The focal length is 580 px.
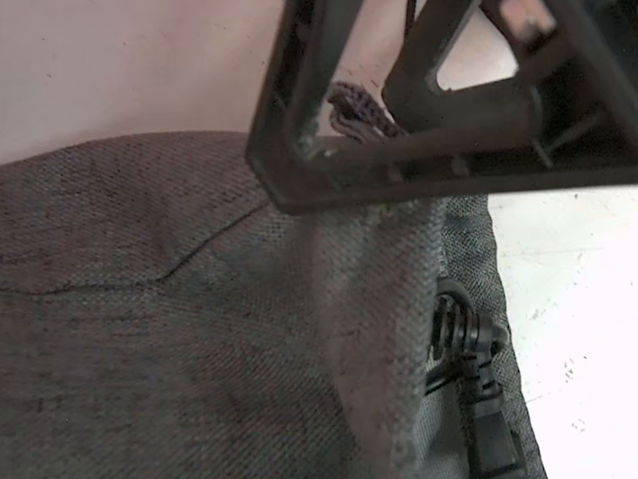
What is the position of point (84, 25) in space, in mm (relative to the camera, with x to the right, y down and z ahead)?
(-73, -67, 224)

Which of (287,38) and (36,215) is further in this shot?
(36,215)

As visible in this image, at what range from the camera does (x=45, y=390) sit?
0.21 m

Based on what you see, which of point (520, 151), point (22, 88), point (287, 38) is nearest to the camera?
point (520, 151)

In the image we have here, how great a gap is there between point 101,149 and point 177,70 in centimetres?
3.4

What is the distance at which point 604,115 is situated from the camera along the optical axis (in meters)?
0.07

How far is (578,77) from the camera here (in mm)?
73

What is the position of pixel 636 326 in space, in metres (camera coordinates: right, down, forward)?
(0.118, 0.032, 0.199)

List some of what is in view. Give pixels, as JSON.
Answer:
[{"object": "black two-pin plug", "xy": [486, 416]}]

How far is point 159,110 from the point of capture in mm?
220

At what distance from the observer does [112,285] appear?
0.21m

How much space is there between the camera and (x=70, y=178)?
21.6cm

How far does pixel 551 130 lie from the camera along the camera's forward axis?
8.0cm

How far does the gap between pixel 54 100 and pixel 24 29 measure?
0.02 metres

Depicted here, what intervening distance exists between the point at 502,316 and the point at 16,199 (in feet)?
0.52

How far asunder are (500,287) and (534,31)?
0.14m

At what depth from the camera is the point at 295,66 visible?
0.11 metres

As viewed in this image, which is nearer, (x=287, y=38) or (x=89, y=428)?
(x=287, y=38)
